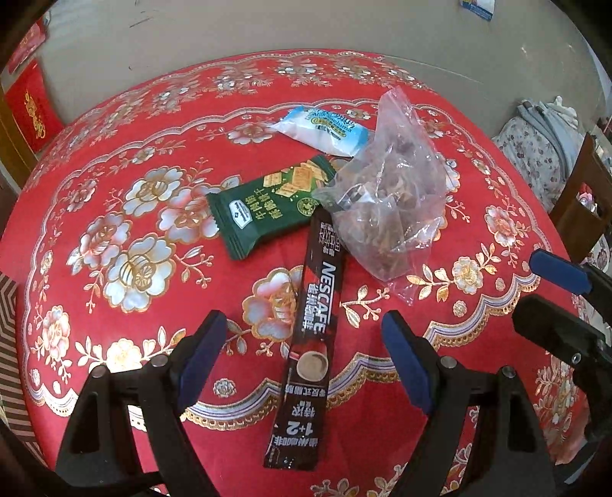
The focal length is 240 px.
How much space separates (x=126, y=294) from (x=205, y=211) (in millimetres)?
81

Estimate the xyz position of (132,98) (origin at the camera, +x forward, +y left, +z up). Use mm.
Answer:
(279, 322, 290)

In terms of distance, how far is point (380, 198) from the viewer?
0.10 meters

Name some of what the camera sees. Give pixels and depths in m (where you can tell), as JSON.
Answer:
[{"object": "green cracker packet", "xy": [272, 207], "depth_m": 0.142}, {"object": "red flowered tablecloth", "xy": [115, 191], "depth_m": 0.163}, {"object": "wooden chair", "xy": [578, 207]}, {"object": "long dark Nescafe stick", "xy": [310, 344], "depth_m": 0.103}]

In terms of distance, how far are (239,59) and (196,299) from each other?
1.547 feet

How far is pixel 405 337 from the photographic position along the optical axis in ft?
0.28

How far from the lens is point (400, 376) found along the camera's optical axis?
8.4cm

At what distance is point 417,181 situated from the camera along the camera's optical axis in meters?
0.12

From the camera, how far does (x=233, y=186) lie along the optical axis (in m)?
0.17

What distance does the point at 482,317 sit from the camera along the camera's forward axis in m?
0.12

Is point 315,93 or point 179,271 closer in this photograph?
point 179,271

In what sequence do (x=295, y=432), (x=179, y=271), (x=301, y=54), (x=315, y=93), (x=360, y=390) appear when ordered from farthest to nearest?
(x=301, y=54)
(x=315, y=93)
(x=179, y=271)
(x=360, y=390)
(x=295, y=432)

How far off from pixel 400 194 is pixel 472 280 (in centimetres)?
9.1

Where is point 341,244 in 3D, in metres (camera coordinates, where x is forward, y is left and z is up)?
(0.133, -0.022, 0.005)

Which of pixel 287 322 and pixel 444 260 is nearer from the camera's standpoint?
pixel 287 322

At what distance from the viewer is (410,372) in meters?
0.08

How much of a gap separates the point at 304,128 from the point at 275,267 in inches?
4.76

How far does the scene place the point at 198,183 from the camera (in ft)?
0.55
